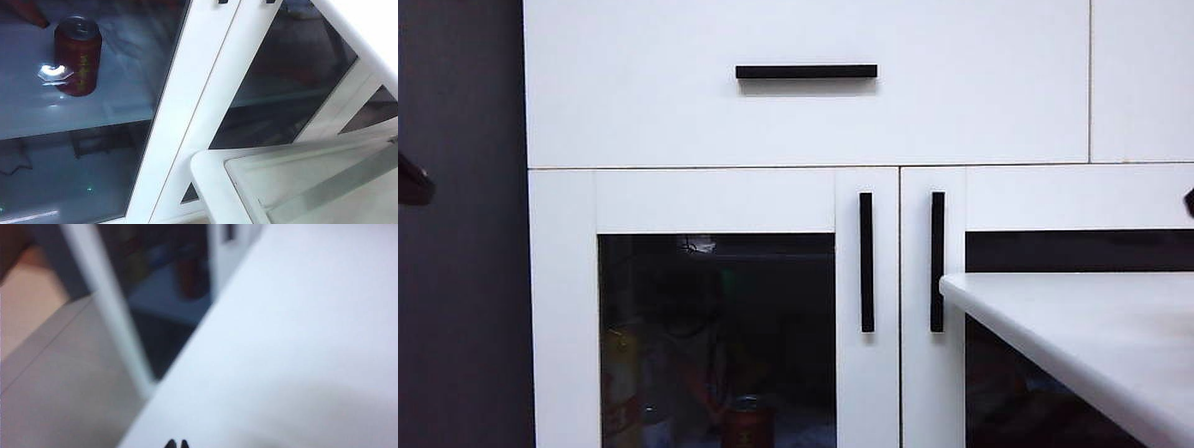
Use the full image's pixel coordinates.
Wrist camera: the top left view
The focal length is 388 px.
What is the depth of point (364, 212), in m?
0.695
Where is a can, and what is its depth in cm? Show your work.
Position in the image: (78, 56)
Edge pixels: (55, 55), (99, 55)
Apparent size = 99 − 55 = 44 px
Physical size ≈ 6.4 cm
Distance from the camera = focal length × physical size ÷ apparent size = 388 × 6.4 ÷ 44 = 56.4 cm
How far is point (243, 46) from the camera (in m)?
0.573
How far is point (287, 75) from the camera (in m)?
0.653
